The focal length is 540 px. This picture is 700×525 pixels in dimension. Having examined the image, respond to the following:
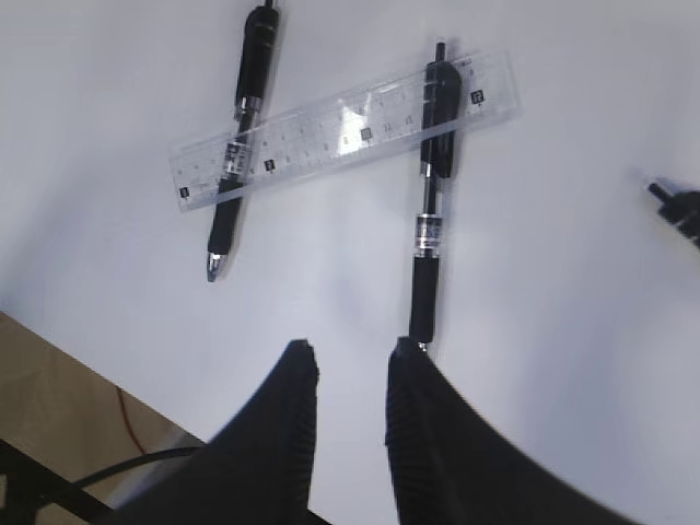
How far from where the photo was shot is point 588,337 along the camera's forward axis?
22.8 centimetres

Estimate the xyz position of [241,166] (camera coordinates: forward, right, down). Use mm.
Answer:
(269, -56, -38)

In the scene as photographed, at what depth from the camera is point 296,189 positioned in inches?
10.65

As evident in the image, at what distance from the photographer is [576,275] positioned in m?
0.228

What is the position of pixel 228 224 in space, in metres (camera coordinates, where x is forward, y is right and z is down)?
(0.276, -0.064, -0.009)

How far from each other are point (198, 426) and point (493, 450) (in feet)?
0.834

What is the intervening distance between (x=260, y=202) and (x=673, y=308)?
7.55 inches

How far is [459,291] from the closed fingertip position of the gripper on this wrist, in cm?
13.4

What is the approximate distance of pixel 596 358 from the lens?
0.745 ft

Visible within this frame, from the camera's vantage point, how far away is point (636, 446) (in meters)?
0.224

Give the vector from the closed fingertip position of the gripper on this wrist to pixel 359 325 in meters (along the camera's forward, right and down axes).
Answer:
(0.141, 0.005, 0.015)

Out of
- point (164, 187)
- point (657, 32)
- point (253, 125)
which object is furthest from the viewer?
point (164, 187)

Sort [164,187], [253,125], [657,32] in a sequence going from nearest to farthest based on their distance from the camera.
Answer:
[657,32], [253,125], [164,187]

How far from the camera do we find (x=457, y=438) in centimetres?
7.8

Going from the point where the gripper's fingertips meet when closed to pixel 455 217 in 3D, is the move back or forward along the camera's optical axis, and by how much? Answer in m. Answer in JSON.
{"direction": "forward", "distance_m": 0.123}

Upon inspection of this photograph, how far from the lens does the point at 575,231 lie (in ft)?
0.744

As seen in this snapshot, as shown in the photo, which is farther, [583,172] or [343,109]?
[343,109]

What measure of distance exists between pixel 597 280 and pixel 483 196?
5.9 centimetres

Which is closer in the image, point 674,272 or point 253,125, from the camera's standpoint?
point 674,272

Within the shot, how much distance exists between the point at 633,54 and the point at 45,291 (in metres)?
0.339

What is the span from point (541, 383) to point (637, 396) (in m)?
0.037

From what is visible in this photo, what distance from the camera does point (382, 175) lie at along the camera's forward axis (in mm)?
255

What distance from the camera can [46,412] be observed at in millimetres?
1113

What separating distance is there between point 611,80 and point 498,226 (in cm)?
7.4

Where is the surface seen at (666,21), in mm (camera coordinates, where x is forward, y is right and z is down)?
(211, 123, -86)

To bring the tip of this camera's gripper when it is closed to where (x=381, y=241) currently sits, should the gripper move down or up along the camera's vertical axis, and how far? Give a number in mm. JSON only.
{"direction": "up", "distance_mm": 26}
